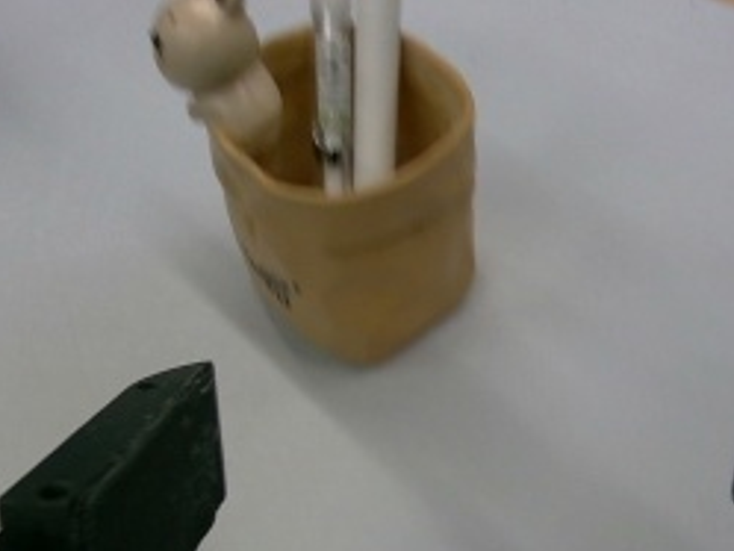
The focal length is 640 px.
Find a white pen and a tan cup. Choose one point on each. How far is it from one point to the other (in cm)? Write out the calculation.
White pen: at (337, 116), depth ~ 18.7 cm
Tan cup: at (358, 257), depth ~ 16.8 cm
Difference across the image ~ 4.5 cm
Depth difference = 18.7 - 16.8 = 1.9 cm
Total distance = sqrt(difference across the image**2 + depth difference**2) = sqrt(4.5**2 + 1.9**2) = 4.9 cm
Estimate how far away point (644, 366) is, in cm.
21.0
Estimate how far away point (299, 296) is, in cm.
18.8
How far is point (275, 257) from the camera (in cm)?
18.0
